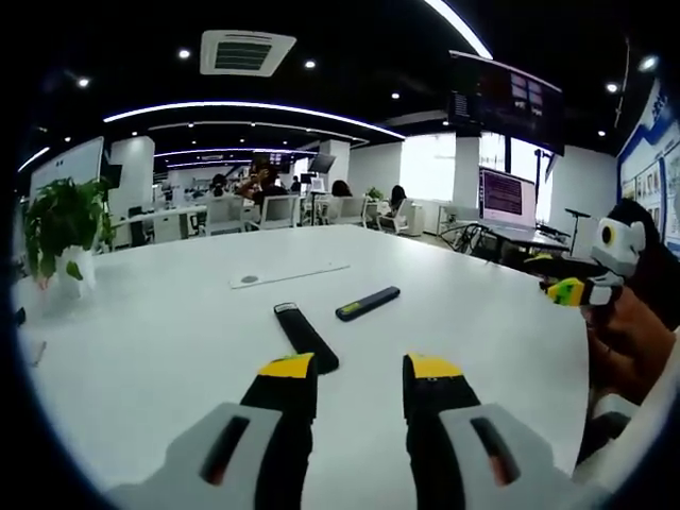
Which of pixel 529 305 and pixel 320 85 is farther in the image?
pixel 320 85

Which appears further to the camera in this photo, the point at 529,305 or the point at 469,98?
the point at 469,98

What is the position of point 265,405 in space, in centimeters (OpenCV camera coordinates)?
(-3.4, 5.5, 6.5)

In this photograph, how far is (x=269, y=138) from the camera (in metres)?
5.441

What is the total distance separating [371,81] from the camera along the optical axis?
2.716 meters

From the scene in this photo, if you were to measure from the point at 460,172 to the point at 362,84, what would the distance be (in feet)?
8.891

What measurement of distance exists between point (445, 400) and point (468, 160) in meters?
5.062

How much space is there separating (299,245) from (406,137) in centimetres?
533.7

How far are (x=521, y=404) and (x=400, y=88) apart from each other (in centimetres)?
408.2

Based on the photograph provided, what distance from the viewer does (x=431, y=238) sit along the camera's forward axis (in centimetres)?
445.2

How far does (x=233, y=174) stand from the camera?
16.326 feet

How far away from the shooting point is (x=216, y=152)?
4.640m

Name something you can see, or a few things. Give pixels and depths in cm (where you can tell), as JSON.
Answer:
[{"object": "black remote", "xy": [306, 337], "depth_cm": 26.5}, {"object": "potted plant", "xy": [64, 228]}, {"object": "white table", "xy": [159, 352]}, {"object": "flat white strip", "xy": [289, 276], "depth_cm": 47.7}, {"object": "slimmer laser pointer", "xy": [368, 302], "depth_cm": 36.3}]

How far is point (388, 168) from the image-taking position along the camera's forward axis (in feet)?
17.652

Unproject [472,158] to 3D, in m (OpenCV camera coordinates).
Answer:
(2.461, -2.096, 3.934)

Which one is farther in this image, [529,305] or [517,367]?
[529,305]

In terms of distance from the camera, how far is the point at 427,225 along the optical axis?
4.813 metres

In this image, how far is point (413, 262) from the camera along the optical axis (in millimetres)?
628
